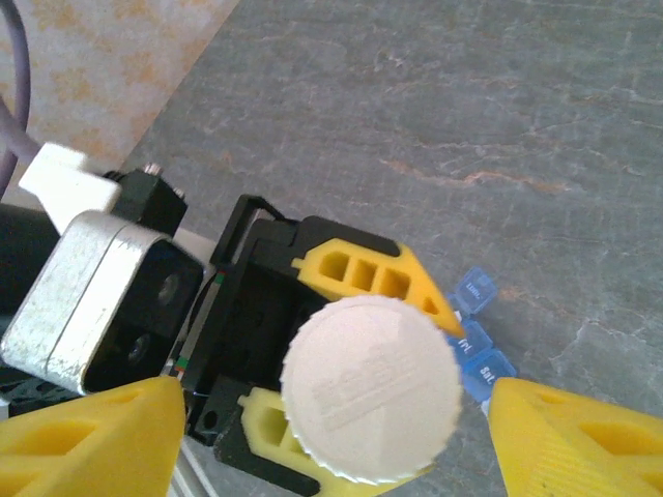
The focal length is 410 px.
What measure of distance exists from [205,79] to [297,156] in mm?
224

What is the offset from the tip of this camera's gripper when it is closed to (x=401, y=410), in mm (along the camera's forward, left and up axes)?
(-6, -14, -1)

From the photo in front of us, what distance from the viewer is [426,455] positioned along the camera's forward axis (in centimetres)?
8.5

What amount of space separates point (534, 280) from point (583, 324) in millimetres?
50

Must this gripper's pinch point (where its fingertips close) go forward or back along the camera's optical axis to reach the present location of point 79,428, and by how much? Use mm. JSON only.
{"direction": "back", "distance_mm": 23}

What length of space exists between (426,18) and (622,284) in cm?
33.4

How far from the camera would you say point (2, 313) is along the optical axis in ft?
0.498

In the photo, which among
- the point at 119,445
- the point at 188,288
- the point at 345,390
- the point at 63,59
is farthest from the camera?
the point at 63,59

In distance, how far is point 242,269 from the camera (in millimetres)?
156

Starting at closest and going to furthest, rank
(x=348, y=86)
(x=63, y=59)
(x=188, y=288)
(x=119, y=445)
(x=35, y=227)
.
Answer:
1. (x=119, y=445)
2. (x=188, y=288)
3. (x=35, y=227)
4. (x=348, y=86)
5. (x=63, y=59)

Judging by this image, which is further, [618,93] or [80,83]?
[80,83]

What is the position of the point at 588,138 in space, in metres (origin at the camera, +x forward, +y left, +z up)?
(0.347, -0.219, 0.092)

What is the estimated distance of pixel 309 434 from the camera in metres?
0.089

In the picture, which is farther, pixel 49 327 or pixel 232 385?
pixel 232 385

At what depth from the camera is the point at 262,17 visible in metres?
0.559

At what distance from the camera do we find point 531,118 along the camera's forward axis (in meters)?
0.372

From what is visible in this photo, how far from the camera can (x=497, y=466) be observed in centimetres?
32.4

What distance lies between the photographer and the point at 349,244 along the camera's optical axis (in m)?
0.151

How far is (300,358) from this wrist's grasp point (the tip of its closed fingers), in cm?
1.2

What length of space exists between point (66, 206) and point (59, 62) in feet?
1.844

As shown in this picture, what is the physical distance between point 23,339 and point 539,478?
0.113 metres

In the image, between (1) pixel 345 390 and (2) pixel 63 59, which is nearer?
(1) pixel 345 390

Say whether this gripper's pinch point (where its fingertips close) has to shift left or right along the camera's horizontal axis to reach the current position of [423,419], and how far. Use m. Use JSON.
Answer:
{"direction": "right", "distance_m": 0.018}

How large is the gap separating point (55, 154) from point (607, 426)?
0.493 ft

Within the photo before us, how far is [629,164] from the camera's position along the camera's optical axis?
0.330 metres

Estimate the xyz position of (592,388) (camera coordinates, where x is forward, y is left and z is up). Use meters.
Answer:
(0.308, -0.197, -0.111)

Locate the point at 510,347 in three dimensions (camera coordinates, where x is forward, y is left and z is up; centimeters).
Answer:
(33.9, -14.7, -8.6)
